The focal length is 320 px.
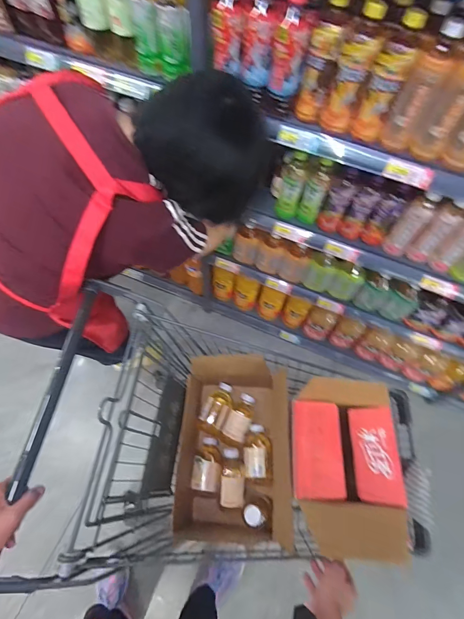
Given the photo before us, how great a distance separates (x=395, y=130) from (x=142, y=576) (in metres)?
1.597

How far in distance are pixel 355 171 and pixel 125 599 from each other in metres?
1.568

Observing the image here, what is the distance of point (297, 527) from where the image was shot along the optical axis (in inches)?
25.52

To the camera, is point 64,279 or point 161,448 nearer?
point 64,279

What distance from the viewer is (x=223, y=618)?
111.8cm

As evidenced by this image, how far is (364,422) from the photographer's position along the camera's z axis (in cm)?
72.6

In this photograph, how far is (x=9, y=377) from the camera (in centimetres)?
155.4

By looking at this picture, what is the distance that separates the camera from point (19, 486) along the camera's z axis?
50.3 centimetres

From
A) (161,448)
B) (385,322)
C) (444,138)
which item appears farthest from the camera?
(385,322)

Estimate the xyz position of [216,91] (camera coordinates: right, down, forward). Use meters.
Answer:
(-0.025, -0.346, 0.491)

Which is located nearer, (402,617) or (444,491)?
(402,617)

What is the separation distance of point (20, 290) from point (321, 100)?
0.747 m

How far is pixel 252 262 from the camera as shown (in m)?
1.200

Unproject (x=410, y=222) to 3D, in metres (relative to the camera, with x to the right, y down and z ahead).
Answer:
(0.467, -0.227, 0.815)

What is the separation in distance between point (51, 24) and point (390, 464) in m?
1.296

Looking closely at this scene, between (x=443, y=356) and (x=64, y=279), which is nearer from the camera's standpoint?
(x=64, y=279)

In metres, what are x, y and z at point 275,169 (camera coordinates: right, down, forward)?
(0.138, -0.447, 0.992)

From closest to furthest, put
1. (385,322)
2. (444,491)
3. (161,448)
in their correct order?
(161,448) < (385,322) < (444,491)

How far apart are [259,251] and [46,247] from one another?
0.722 m

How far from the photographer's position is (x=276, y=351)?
159.5 centimetres

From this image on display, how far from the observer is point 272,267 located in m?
1.186

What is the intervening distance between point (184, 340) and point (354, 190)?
59.2 centimetres

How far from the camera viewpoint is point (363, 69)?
58.1 centimetres
